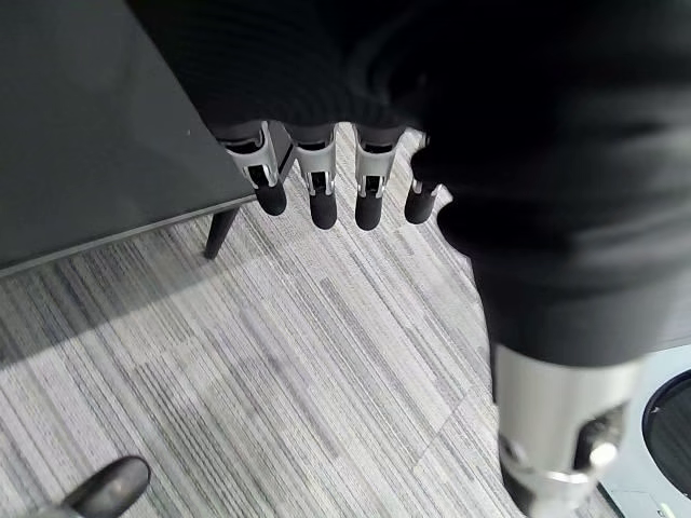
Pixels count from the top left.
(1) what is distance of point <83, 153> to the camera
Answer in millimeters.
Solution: roughly 249mm
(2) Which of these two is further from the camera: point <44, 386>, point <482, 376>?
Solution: point <482, 376>
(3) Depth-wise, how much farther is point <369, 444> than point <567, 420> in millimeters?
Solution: roughly 588mm
